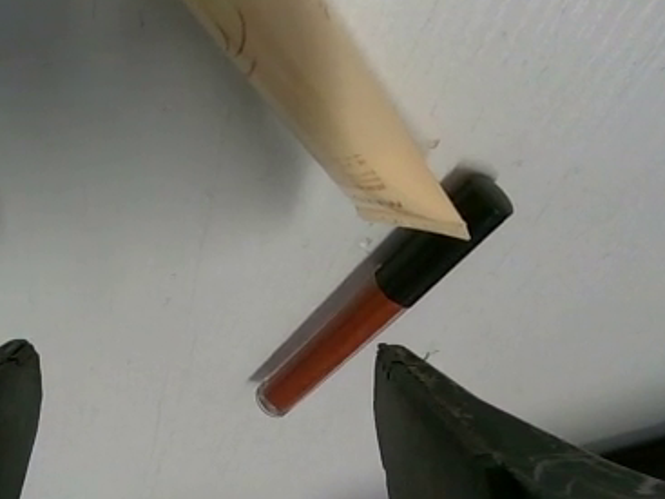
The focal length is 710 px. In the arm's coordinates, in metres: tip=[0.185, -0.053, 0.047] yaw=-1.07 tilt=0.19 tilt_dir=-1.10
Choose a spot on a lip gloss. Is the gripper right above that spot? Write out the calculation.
Lip gloss: pixel (361, 329)
Going straight down, the gripper lands at: (178, 224)
Error right in the picture ~ 0.048 m
Error up in the picture ~ -0.041 m
Picture right, in the arm's axes = (cos(yaw), sin(yaw)) = (cos(-1.07), sin(-1.07)) = (0.480, -0.877)
Picture up, in the arm's axes = (-sin(yaw), cos(yaw)) = (0.877, 0.480)
Move = error right * picture right + error up * picture up = 0.048 * (0.480, -0.877) + (-0.041) * (0.877, 0.480) = (-0.013, -0.062) m
Target = tip + move = (0.185, -0.053) + (-0.013, -0.062) = (0.172, -0.115) m
Length of the move = sqrt((-0.013)**2 + (-0.062)**2) = 0.063 m
Lined up (within 0.02 m)? 0.063 >= 0.02, so no
